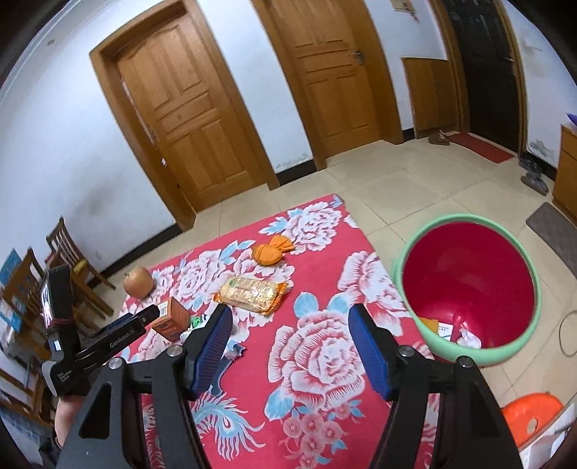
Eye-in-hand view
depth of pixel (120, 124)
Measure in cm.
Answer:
115.9 cm.
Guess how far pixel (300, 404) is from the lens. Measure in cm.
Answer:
18.3 cm.
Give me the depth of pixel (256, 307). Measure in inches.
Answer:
10.9 in.
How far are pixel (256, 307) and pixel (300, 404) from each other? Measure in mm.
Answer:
136 mm.
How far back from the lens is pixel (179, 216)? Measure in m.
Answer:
1.817 m.
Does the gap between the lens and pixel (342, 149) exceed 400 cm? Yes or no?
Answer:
No.
